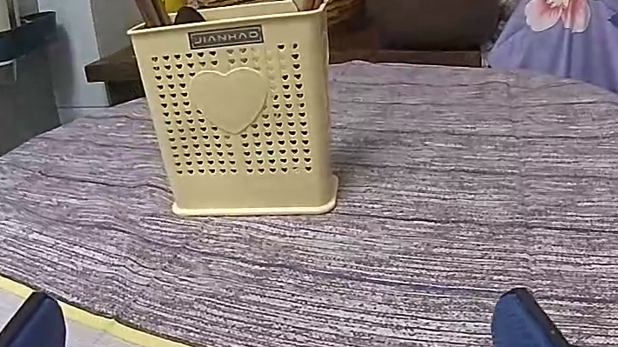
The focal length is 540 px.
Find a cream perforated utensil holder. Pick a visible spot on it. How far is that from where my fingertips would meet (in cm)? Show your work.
Where the fingertips would meet: pixel (282, 289), depth ≈ 12.9 cm
Cream perforated utensil holder: pixel (235, 85), depth ≈ 37.4 cm
Forward = object depth - fingertip depth = 37.4 - 12.9 = 24.5 cm
Right of the fingertips ≈ -3.1 cm
Down from the fingertips ≈ -7.6 cm
Straight-line distance = sqrt(forward^2 + right^2 + down^2) = sqrt(24.5^2 + (-3.1)^2 + (-7.6)^2) = 25.8 cm
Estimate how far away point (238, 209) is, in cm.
41.9
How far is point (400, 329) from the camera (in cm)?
27.6
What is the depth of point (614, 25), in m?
0.711
